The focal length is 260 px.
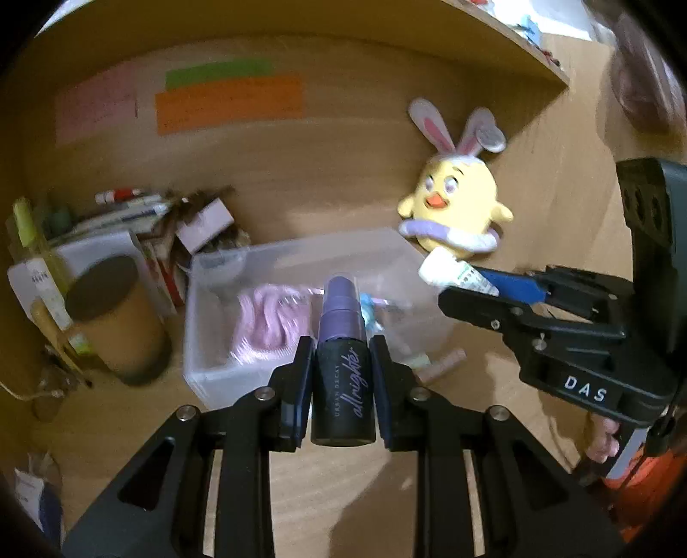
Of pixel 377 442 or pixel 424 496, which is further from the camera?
pixel 377 442

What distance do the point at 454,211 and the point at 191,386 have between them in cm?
39.2

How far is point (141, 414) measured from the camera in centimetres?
18.0

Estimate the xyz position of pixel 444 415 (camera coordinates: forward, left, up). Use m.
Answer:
(0.068, -0.030, -0.041)

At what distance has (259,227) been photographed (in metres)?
0.401

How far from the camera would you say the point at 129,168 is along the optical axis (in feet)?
0.825

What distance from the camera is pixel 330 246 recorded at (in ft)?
1.085

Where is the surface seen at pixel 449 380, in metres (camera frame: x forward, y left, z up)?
(0.251, -0.113, -0.110)

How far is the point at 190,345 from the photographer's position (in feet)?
0.569

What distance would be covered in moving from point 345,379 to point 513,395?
0.249m

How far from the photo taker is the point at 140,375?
7.82 inches

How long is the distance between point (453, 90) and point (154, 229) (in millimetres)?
531

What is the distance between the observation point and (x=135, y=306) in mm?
180

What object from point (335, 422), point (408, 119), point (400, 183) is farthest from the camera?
point (400, 183)

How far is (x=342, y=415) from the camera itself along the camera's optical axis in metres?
0.088

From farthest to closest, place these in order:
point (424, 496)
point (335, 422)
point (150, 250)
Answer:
point (150, 250), point (335, 422), point (424, 496)

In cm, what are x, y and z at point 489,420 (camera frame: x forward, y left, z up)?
(6.3, -4.4, -4.3)

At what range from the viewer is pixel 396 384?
0.086m

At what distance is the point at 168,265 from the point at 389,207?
387mm

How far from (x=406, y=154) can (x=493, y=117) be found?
0.184 metres

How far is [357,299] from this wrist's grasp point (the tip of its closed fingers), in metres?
0.026

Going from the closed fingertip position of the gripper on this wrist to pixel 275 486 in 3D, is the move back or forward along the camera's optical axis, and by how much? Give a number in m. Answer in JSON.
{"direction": "forward", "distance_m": 0.027}

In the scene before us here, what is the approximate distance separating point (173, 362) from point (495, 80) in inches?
25.48

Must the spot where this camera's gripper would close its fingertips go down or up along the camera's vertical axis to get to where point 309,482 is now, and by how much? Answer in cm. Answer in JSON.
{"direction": "down", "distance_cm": 13.1}

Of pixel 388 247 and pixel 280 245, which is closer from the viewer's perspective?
pixel 280 245

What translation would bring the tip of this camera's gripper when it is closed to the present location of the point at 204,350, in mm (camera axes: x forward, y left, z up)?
(69, 120, -29)
